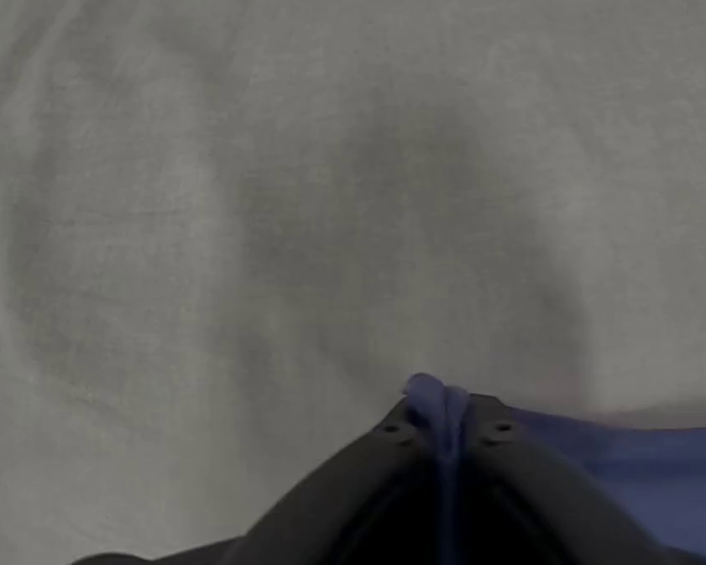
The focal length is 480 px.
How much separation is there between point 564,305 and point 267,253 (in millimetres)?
89

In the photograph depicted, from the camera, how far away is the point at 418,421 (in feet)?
0.34

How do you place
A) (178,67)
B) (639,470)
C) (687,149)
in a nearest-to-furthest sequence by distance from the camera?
(639,470) → (687,149) → (178,67)

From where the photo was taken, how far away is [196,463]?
130 mm

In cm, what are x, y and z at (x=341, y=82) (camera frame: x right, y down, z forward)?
(-0.6, -7.4, 16.7)

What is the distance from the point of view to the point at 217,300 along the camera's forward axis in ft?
0.48

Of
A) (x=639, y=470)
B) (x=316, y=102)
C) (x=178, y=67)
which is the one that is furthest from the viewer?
(x=178, y=67)

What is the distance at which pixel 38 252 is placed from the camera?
6.58 inches

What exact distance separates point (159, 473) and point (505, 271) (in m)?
0.12

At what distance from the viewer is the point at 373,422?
12.5 centimetres

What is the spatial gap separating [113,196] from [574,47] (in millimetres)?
187

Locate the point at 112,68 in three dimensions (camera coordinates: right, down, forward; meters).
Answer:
(-0.121, -0.095, 0.199)

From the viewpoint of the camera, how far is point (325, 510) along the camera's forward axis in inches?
2.90

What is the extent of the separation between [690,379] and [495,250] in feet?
0.23

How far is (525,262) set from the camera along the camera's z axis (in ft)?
0.43

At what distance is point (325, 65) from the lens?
6.77 inches

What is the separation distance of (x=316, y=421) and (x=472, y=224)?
0.07m

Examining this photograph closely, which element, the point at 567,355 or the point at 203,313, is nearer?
the point at 567,355

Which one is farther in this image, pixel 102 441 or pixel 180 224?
pixel 180 224

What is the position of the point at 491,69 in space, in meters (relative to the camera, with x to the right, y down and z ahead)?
(0.049, -0.078, 0.156)

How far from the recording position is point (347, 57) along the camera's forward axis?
172 millimetres

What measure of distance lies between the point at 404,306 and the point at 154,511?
0.10 meters

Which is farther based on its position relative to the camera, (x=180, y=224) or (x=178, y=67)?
(x=178, y=67)
